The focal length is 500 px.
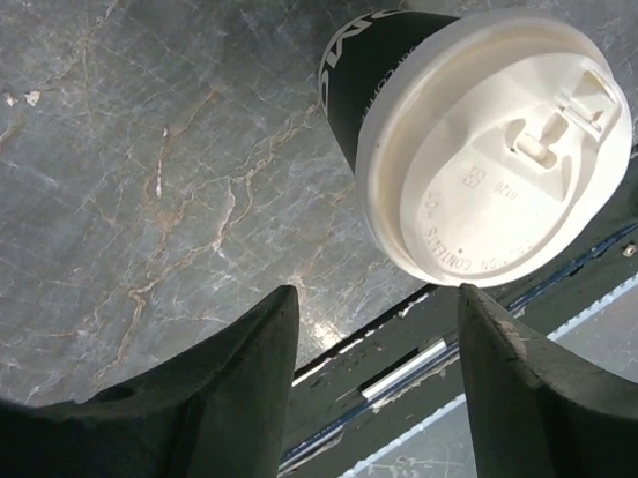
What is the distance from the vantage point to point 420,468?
1.401ft

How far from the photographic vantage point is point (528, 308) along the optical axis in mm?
355

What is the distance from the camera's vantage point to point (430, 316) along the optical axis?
336 mm

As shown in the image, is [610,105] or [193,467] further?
[610,105]

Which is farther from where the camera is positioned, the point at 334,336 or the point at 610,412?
the point at 334,336

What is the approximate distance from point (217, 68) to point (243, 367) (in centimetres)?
16.2

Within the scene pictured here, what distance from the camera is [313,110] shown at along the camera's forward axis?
24.0cm

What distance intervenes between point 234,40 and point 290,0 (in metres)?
0.029

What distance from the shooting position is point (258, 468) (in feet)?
0.341

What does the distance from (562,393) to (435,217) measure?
0.255 ft

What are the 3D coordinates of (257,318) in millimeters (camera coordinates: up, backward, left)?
(-18, -117, 14)

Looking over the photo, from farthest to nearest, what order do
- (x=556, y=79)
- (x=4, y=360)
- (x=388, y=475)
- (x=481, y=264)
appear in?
(x=388, y=475) > (x=4, y=360) > (x=481, y=264) > (x=556, y=79)

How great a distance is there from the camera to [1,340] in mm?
263

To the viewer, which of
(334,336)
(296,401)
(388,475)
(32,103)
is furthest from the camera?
(388,475)

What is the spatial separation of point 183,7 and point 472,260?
151mm

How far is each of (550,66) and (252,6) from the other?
5.28 inches

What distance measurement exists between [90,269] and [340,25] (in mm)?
165

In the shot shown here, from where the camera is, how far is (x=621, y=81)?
0.276 m

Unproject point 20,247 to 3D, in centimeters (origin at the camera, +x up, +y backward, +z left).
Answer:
(-0.4, -24.1, 13.2)

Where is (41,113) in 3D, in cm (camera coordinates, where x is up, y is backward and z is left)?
(5.0, -21.4, 11.0)

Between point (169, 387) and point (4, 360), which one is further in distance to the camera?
point (4, 360)

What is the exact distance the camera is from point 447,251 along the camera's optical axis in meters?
0.149

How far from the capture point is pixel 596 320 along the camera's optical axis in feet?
1.278
